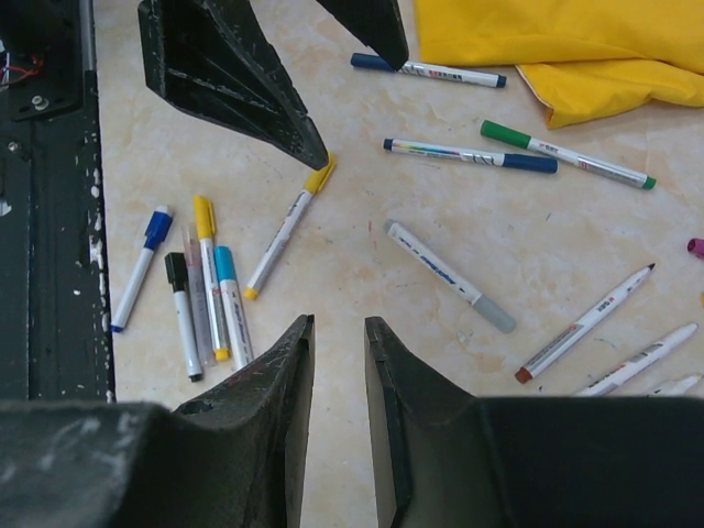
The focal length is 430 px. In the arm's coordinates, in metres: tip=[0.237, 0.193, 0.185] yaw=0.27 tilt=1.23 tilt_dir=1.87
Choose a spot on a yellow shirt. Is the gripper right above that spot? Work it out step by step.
Yellow shirt: pixel (595, 59)
Where the gripper would land: (361, 379)
Error right in the picture ~ 0.203 m
Error up in the picture ~ 0.262 m
Picture right, in the arm's axes = (cos(yaw), sin(yaw)) = (cos(0.27), sin(0.27)) = (0.964, 0.267)
Picture up, in the arm's axes = (-sin(yaw), cos(yaw)) = (-0.267, 0.964)
Move = error right * picture right + error up * picture up = 0.203 * (0.964, 0.267) + 0.262 * (-0.267, 0.964) = (0.126, 0.307) m
Target = tip + move = (0.237, 0.193) + (0.126, 0.307) = (0.363, 0.500) m
Length of the move = sqrt(0.126**2 + 0.307**2) = 0.332 m
Lined up (within 0.02 m)? 0.332 >= 0.02, so no
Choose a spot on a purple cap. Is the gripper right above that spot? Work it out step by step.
Purple cap: pixel (695, 246)
Where the gripper would land: (361, 379)
Error right in the picture ~ 0.246 m
Error up in the picture ~ 0.092 m
Picture right, in the arm's axes = (cos(yaw), sin(yaw)) = (cos(0.27), sin(0.27)) = (0.964, 0.267)
Picture up, in the arm's axes = (-sin(yaw), cos(yaw)) = (-0.267, 0.964)
Move = error right * picture right + error up * picture up = 0.246 * (0.964, 0.267) + 0.092 * (-0.267, 0.964) = (0.213, 0.154) m
Target = tip + move = (0.237, 0.193) + (0.213, 0.154) = (0.450, 0.347) m
Length of the move = sqrt(0.213**2 + 0.154**2) = 0.263 m
Lined up (within 0.02 m)? 0.263 >= 0.02, so no
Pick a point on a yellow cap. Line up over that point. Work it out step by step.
Yellow cap: pixel (204, 211)
Where the gripper would land: (361, 379)
Error right in the picture ~ -0.131 m
Error up in the picture ~ 0.136 m
Picture right, in the arm's axes = (cos(yaw), sin(yaw)) = (cos(0.27), sin(0.27)) = (0.964, 0.267)
Picture up, in the arm's axes = (-sin(yaw), cos(yaw)) = (-0.267, 0.964)
Move = error right * picture right + error up * picture up = -0.131 * (0.964, 0.267) + 0.136 * (-0.267, 0.964) = (-0.163, 0.096) m
Target = tip + move = (0.237, 0.193) + (-0.163, 0.096) = (0.074, 0.289) m
Length of the move = sqrt((-0.163)**2 + 0.096**2) = 0.189 m
Lined up before moving (within 0.02 m)? 0.189 >= 0.02, so no
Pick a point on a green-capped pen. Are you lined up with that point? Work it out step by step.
Green-capped pen: pixel (634, 178)
Where the gripper would land: (361, 379)
Error right in the picture ~ 0.215 m
Error up in the picture ~ 0.149 m
Picture right, in the arm's axes = (cos(yaw), sin(yaw)) = (cos(0.27), sin(0.27)) = (0.964, 0.267)
Picture up, in the arm's axes = (-sin(yaw), cos(yaw)) = (-0.267, 0.964)
Move = error right * picture right + error up * picture up = 0.215 * (0.964, 0.267) + 0.149 * (-0.267, 0.964) = (0.167, 0.201) m
Target = tip + move = (0.237, 0.193) + (0.167, 0.201) = (0.404, 0.394) m
Length of the move = sqrt(0.167**2 + 0.201**2) = 0.261 m
Lined up (within 0.02 m)? 0.261 >= 0.02, so no
